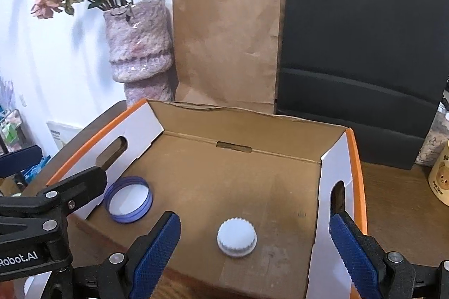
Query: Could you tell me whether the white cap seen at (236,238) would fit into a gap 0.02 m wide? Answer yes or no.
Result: No
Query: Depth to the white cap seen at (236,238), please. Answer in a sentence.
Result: Measured from the camera, the white cap seen at (236,238) is 200 mm away.
